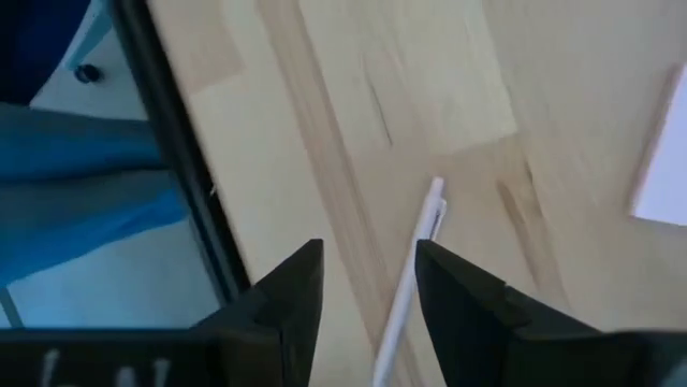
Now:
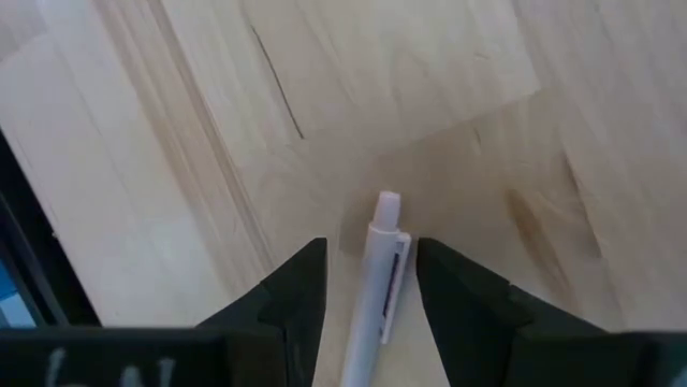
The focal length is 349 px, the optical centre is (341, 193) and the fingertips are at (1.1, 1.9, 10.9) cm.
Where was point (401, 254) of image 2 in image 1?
[441, 210]
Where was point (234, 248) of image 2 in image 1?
[343, 204]
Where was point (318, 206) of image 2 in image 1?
[396, 181]
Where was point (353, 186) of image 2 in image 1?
[417, 171]
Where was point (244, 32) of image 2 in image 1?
[365, 86]
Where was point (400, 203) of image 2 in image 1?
[443, 184]
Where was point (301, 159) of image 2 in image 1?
[389, 156]
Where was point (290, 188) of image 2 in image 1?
[381, 170]
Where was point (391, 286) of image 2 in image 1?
[433, 231]
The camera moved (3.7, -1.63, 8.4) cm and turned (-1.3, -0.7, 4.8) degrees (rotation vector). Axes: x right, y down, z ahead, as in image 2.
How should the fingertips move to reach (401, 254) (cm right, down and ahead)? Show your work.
Same point in image 1: (441, 210)
Lens distortion: small
Without the rotation = (441, 210) rotated by (1.3, 0.7, -4.8) degrees = (446, 193)
Disparity in y = 193 - 254 = -61 px
Pixels from centre = 193 - 193 = 0 px
Depth = (focal length · move down - pixels from centre · move ahead) / disparity = (349 · (-1.63) - 0 · 8.4) / (-61) = (-568.87 - 0) / (-61) = -568.87 / (-61) = 9.3 cm
Right of the camera = (x - centre x) · depth / focal length = (401 - 341) · 9.3 / 349 = 1.6 cm
Down from the camera = (y - centre y) · depth / focal length = (254 - 193) · 9.3 / 349 = 1.6 cm
From the fingertips = (right, down, depth) - fingertips = (1.6, 1.6, 9.3) - (1.1, 1.9, 10.9) = (0.5, -0.3, -1.6) cm
Between the fingers? yes
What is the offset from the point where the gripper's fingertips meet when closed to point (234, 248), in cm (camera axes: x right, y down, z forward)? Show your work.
Same point in image 1: (343, 204)
Lens distortion: small
Without the rotation = (343, 204) rotated by (1.3, 0.7, -4.8) degrees = (348, 196)
Disparity in x = 348 - 234 = 114 px
Pixels from centre = 348 - 341 = 7 px
Depth = (focal length · move right - pixels from centre · move ahead) / disparity = (349 · 3.7 - 7 · 8.4) / 114 = (1291.3 - 58.8) / 114 = 1232.5 / 114 = 10.8 cm
Right of the camera = (x - centre x) · depth / focal length = (234 - 341) · 10.8 / 349 = -3.3 cm
Down from the camera = (y - centre y) · depth / focal length = (248 - 193) · 10.8 / 349 = 1.7 cm
From the fingertips = (right, down, depth) - fingertips = (-3.3, 1.7, 10.8) - (1.1, 1.9, 10.9) = (-4.4, -0.2, -0.1) cm
Between the fingers? maybe
